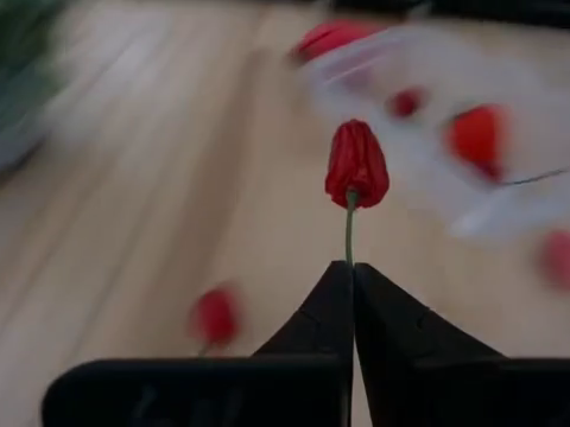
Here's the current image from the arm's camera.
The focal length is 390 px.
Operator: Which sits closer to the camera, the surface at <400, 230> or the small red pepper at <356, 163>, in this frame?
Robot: The small red pepper at <356, 163>.
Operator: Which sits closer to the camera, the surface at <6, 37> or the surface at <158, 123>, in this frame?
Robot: The surface at <6, 37>.
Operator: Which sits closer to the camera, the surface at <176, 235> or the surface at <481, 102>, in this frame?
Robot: The surface at <176, 235>.
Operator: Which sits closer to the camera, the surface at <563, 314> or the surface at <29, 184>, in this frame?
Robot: The surface at <563, 314>.
